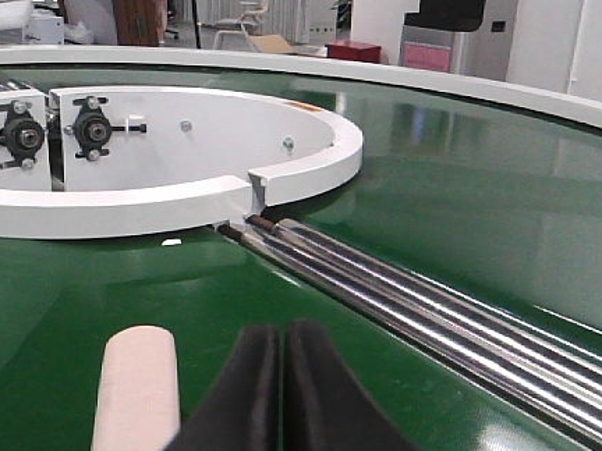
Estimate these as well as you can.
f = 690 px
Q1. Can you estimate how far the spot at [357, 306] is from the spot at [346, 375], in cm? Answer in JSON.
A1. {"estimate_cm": 45.9}

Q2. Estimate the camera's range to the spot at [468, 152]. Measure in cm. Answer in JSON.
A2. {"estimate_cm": 103.9}

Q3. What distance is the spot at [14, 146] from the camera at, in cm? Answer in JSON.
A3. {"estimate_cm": 102.6}

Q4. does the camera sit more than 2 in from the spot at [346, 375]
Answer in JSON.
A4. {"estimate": true}

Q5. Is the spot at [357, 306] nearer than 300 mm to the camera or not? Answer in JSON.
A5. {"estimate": false}

